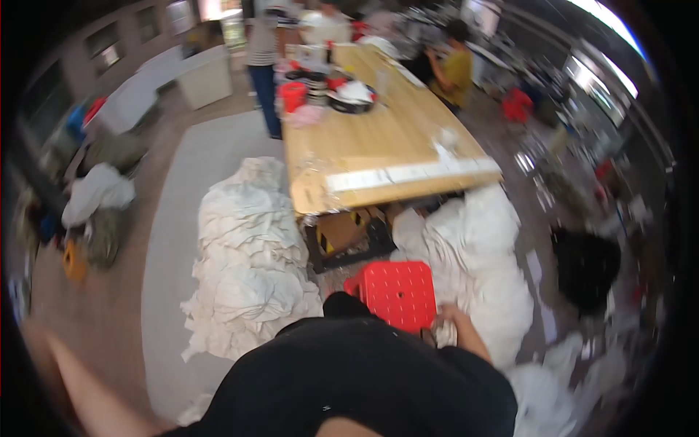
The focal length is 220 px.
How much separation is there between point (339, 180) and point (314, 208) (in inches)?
5.54

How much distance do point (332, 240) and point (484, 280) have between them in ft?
2.788

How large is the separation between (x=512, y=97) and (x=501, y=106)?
0.252 m

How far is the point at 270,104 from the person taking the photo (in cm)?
158.2

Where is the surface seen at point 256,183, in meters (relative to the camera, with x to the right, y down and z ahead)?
(-0.603, -0.248, 1.489)

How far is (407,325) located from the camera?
0.789 meters

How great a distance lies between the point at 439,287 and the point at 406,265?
366 mm

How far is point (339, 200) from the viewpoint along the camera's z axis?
0.752 m

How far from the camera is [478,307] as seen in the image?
0.835 metres

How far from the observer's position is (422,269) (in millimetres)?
887

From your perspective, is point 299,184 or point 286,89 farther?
point 286,89

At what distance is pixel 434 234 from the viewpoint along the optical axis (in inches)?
41.71

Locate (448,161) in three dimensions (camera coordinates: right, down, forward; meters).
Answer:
(0.457, -0.241, 0.856)

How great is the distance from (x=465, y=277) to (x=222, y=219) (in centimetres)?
123.0

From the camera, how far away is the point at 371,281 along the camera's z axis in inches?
33.88

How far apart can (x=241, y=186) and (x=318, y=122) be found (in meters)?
0.531

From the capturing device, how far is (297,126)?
3.008 ft

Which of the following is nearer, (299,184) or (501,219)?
(299,184)

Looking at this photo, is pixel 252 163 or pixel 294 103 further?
pixel 252 163

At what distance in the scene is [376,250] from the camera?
1.356 metres

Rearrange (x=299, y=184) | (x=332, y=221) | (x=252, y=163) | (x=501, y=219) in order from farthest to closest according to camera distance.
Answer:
(x=252, y=163) > (x=332, y=221) > (x=501, y=219) > (x=299, y=184)

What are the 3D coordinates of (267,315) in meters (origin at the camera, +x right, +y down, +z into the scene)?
(-0.349, 0.463, 0.946)

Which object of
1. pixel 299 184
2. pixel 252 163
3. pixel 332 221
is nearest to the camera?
pixel 299 184
